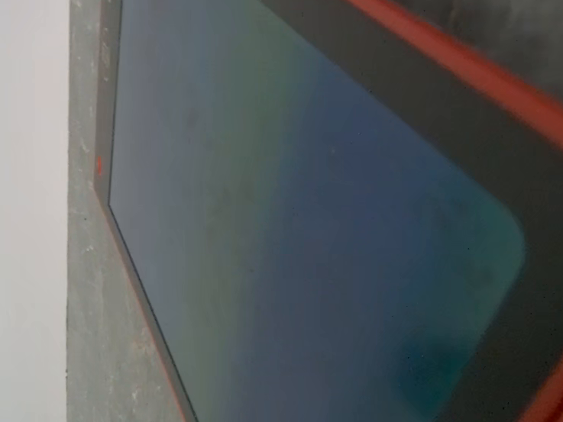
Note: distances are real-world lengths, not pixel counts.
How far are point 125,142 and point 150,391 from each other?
0.114 meters

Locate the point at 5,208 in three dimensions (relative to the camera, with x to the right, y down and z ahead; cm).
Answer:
(-15.9, -0.2, 30.9)

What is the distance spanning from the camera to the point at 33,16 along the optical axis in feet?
0.836

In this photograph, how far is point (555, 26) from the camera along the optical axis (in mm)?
75

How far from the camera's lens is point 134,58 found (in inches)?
7.91

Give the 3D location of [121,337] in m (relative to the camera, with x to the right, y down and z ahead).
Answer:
(-0.083, 0.062, 0.280)

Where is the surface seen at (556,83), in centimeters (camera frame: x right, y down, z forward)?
(4.3, -1.8, 7.6)

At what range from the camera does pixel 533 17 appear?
0.254 ft

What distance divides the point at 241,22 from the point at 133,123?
0.321ft

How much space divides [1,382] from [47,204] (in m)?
0.147

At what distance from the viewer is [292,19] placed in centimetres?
10.9

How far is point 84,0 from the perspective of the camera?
0.809 ft

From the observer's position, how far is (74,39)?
262 mm

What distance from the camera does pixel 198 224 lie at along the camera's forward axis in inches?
6.61

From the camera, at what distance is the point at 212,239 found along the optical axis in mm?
159
